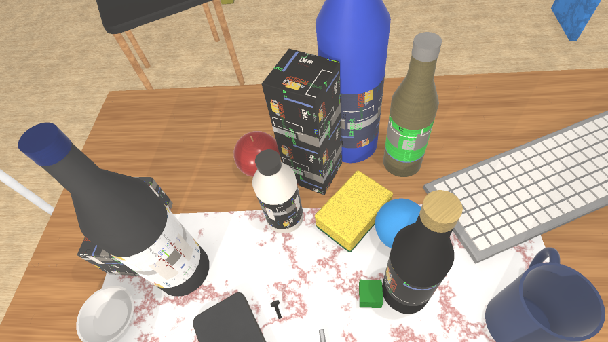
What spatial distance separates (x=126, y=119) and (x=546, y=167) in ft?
2.383

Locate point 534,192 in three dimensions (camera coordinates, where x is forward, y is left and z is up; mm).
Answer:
(524, -328, -30)

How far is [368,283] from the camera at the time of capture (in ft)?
1.525

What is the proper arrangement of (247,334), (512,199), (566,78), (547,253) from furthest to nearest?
(566,78) → (512,199) → (247,334) → (547,253)

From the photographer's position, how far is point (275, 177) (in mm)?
446

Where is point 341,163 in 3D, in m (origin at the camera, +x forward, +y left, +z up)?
(0.605, -0.062, 0.012)

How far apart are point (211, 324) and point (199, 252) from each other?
9.4 cm

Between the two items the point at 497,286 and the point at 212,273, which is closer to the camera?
the point at 497,286

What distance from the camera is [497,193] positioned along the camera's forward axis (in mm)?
529

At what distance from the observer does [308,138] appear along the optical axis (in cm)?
46.7

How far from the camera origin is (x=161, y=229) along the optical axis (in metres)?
0.393

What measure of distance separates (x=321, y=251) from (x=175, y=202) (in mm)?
251

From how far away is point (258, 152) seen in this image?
0.554 meters

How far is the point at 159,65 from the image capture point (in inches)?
74.00

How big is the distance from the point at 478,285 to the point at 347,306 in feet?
0.564

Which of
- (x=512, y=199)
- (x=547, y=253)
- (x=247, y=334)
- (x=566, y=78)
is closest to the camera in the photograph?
(x=547, y=253)

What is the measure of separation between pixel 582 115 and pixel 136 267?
2.325ft

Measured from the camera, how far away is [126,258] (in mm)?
387

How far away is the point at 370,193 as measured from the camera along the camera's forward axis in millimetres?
526

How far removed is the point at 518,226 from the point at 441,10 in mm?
1722

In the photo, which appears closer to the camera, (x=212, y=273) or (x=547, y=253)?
(x=547, y=253)

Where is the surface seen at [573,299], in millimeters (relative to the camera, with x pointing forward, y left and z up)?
(391, -286, -136)

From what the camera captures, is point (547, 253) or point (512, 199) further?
point (512, 199)
